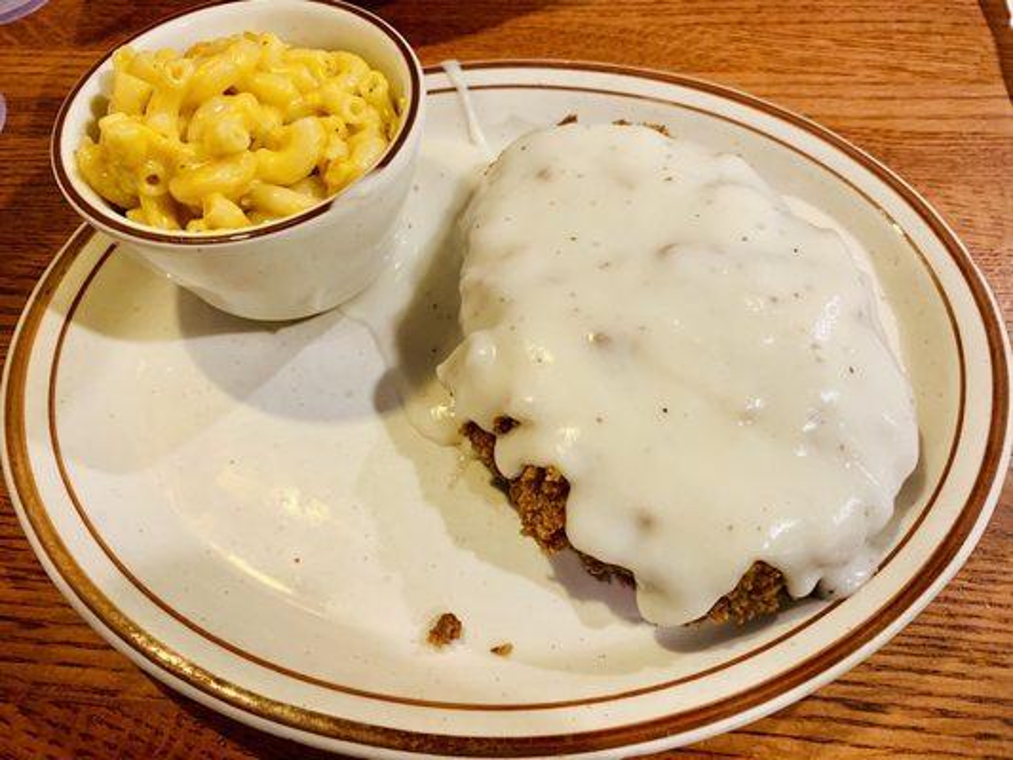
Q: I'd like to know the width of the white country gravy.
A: about 11.3cm
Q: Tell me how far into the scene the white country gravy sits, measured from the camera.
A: about 36.6cm
